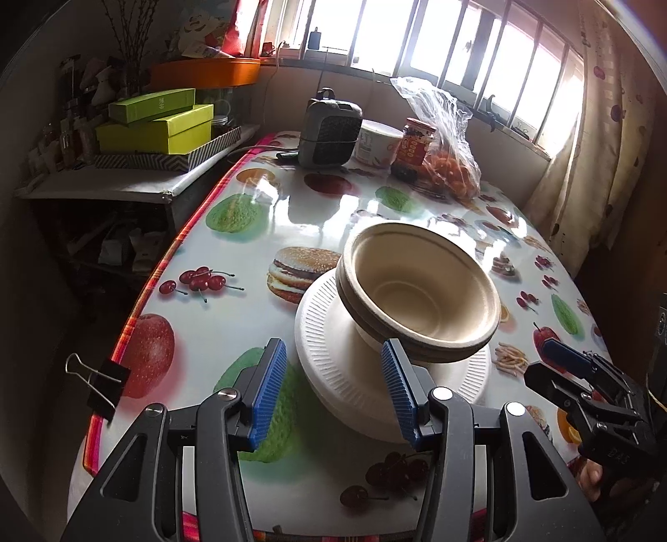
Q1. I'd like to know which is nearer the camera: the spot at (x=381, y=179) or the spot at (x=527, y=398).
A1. The spot at (x=527, y=398)

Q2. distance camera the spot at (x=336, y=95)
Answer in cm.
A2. 61.2 cm

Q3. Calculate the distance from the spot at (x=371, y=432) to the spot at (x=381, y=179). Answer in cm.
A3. 45.8 cm

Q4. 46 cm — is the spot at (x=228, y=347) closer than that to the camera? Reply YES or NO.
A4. YES

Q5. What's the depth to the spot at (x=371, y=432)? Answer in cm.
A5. 14.4 cm

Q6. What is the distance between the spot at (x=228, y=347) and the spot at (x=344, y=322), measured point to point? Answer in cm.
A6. 9.8 cm

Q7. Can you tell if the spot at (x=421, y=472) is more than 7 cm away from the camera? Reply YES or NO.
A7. YES

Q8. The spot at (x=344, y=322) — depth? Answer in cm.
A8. 21.0 cm

